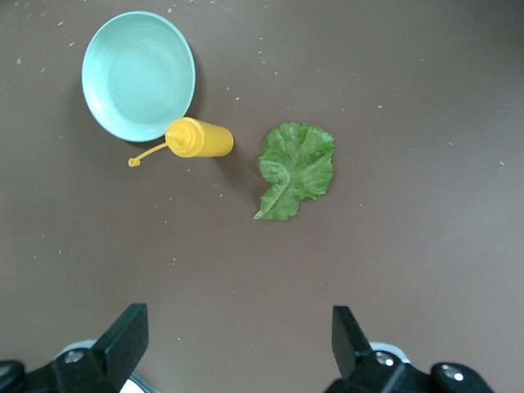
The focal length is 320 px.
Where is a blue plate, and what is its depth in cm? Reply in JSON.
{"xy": [139, 63], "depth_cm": 51.8}
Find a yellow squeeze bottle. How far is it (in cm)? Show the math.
Position in the image: (190, 137)
Edge pixels: (177, 119), (181, 156)
Apparent span = √((181 − 177)² + (156 − 119)²) = 37 px
Physical span ≈ 4.3 cm
Depth = focal length × physical span / apparent span = 320 × 4.3 / 37 = 37.2 cm
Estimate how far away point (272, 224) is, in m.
0.517
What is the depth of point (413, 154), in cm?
46.1
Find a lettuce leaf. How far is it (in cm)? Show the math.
Position in the image: (295, 164)
Edge pixels: (291, 215), (299, 124)
Apparent span = √((299 − 291)² + (215 − 124)²) = 91 px
Physical span ≈ 14.2 cm
Depth = focal length × physical span / apparent span = 320 × 14.2 / 91 = 49.9 cm
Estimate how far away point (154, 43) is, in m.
0.506
